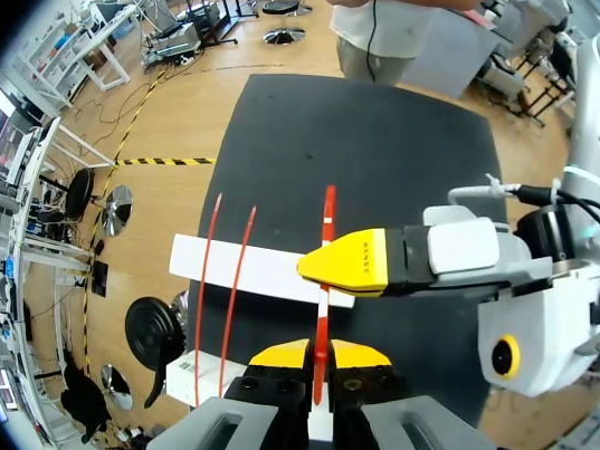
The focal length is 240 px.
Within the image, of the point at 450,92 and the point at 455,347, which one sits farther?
the point at 450,92

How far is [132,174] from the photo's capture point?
4.646 ft

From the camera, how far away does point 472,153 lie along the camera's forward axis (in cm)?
45.4

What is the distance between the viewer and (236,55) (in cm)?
165.0

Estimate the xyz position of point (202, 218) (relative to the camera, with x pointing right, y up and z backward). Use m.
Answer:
(-0.197, 0.015, -0.451)

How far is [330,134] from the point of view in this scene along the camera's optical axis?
47.9 centimetres

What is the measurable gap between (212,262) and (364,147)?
36.8cm

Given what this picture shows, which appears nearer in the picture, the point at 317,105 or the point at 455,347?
the point at 455,347

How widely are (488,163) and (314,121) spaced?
0.45 meters

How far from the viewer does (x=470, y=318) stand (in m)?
0.37

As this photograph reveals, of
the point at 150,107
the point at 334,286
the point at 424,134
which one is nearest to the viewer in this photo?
the point at 334,286

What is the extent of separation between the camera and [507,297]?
0.09m

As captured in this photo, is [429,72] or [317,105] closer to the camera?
[317,105]

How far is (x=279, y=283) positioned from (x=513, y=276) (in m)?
0.27

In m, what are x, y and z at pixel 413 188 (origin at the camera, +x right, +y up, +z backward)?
(0.230, 0.078, -0.440)

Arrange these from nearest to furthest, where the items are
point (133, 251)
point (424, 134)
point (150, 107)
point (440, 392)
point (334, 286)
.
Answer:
point (334, 286) < point (440, 392) < point (424, 134) < point (133, 251) < point (150, 107)

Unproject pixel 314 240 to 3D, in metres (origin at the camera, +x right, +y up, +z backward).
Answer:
(0.026, -0.028, -0.427)

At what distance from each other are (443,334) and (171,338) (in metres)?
0.88

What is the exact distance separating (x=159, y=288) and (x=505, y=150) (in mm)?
2700

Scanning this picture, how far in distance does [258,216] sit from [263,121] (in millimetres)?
225

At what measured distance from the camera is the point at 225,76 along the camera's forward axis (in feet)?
5.16

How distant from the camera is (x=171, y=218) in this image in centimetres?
130.9

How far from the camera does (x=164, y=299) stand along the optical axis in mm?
1206
